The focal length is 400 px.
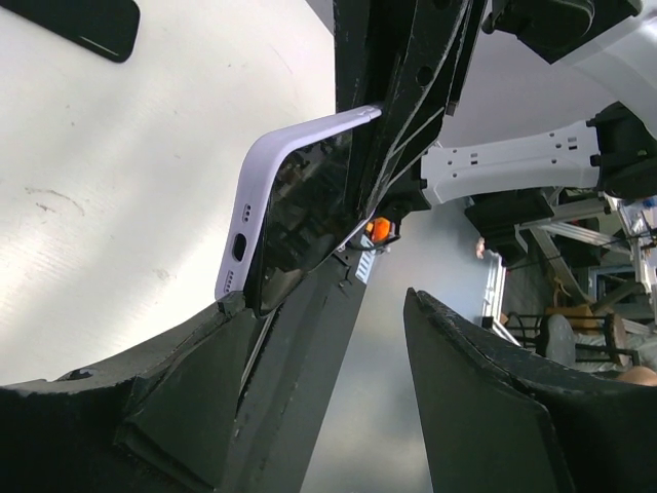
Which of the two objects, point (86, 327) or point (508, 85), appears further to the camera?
point (508, 85)

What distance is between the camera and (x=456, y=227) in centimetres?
86.8

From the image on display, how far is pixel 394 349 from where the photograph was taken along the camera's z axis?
25.72 inches

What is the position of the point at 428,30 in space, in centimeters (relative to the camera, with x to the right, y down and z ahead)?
(4.7, -10.3, 18.8)

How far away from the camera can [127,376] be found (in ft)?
0.23

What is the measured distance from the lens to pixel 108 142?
39.4cm

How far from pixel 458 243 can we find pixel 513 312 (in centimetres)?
196.6

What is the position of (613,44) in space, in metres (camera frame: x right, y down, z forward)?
(0.213, -0.154, 0.299)

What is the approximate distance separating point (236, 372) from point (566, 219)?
102.51 inches

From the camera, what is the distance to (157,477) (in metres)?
0.07

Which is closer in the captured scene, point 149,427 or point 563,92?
point 149,427

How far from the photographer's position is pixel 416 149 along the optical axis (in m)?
0.25

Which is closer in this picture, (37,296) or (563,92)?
(37,296)

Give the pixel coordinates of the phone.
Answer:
[299,211]

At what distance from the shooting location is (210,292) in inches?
17.49

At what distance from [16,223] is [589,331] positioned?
2.87 meters

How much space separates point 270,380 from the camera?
0.48m

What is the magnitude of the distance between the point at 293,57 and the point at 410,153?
1.417 feet
